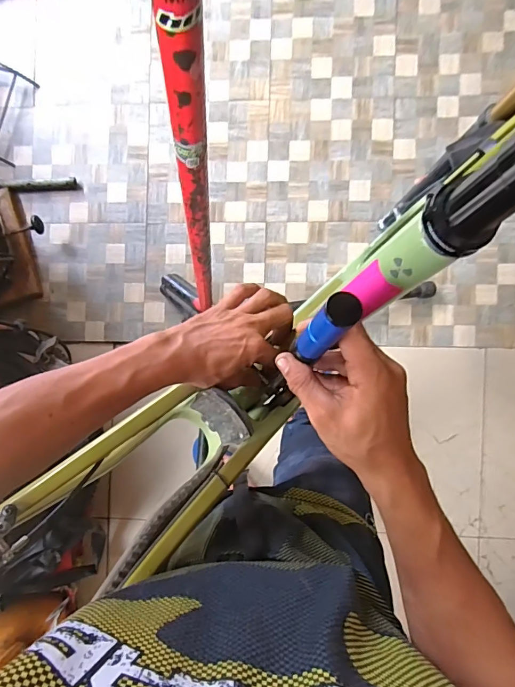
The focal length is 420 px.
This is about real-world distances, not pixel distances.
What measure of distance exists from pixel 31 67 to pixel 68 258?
621 millimetres

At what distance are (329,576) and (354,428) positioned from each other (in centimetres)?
13.2

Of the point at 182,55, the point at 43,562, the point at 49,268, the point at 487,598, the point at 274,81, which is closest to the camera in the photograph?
the point at 487,598

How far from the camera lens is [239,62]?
1.530 metres

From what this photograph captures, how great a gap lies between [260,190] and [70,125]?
25.87 inches

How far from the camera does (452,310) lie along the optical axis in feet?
4.736

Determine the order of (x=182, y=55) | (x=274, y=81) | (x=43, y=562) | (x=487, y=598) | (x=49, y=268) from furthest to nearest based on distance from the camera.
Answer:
(x=274, y=81) > (x=49, y=268) > (x=43, y=562) > (x=182, y=55) > (x=487, y=598)

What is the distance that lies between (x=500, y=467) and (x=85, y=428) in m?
1.391

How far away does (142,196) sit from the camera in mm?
1434

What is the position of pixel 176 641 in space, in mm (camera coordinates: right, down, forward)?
(-53, 197, 241)

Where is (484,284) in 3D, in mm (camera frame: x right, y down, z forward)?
(688, -152, 1475)

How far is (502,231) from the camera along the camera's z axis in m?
1.504

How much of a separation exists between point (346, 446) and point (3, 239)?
4.428 ft

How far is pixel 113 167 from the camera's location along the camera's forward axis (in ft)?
4.712

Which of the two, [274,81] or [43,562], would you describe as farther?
[274,81]

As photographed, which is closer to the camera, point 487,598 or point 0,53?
point 487,598

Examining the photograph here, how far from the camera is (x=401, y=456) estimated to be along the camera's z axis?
34.5 cm

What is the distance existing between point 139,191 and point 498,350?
4.039 feet

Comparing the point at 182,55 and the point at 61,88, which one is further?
the point at 61,88

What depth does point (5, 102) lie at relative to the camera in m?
1.429

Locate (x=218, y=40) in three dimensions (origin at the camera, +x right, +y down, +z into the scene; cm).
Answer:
(-14.5, -92.4, 152.6)

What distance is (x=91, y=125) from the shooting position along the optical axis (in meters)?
1.456

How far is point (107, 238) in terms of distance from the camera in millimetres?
1405
